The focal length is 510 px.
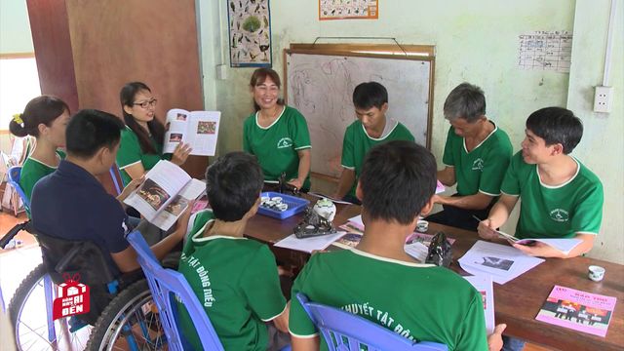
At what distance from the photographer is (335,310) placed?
1.11 meters

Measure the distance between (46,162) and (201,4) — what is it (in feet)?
7.00

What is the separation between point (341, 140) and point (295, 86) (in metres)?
0.54

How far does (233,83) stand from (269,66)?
416 mm

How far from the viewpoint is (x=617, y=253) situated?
2645 mm

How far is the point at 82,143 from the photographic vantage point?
1926mm

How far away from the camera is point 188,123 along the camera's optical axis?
10.1ft

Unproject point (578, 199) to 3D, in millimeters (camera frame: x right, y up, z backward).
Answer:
(987, -88, -1885)

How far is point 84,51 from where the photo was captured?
320 centimetres

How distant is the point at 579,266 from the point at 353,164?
1477mm

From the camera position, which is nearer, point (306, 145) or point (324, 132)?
point (306, 145)

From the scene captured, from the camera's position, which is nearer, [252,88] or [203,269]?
[203,269]

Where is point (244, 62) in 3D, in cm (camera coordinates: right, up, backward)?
(-53, 88, -399)

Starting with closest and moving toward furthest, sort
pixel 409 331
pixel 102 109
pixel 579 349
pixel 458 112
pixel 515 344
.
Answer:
pixel 409 331, pixel 579 349, pixel 515 344, pixel 458 112, pixel 102 109

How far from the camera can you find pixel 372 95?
262 cm

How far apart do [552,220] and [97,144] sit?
179 centimetres

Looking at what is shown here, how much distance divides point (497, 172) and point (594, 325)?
3.41 feet

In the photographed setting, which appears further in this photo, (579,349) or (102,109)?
(102,109)

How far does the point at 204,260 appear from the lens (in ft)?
4.88

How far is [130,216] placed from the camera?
270 cm

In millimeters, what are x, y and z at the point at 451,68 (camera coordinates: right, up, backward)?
(819, 625, -2979)

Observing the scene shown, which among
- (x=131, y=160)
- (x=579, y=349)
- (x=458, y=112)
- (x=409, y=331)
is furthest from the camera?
(x=131, y=160)

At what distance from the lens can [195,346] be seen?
167 centimetres
